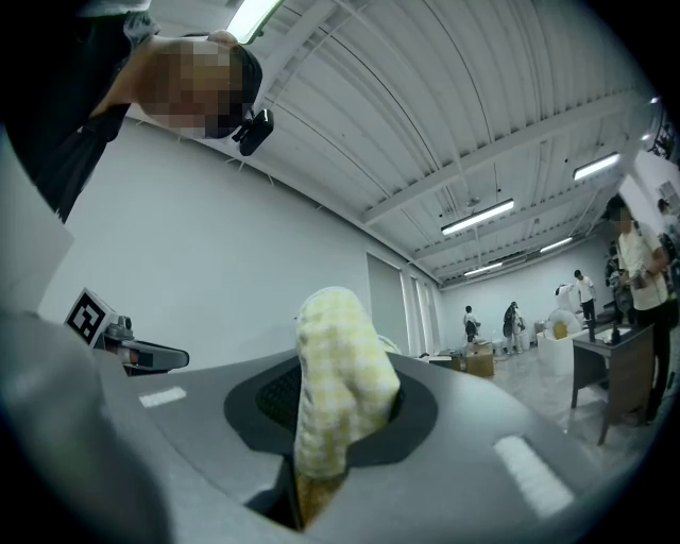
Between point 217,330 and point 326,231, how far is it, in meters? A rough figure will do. 1.58 m
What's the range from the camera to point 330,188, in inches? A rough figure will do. 76 in
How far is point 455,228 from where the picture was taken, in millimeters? 2098 mm
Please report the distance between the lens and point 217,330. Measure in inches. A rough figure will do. 36 in
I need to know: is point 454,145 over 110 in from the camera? no
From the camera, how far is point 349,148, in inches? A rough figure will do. 57 in
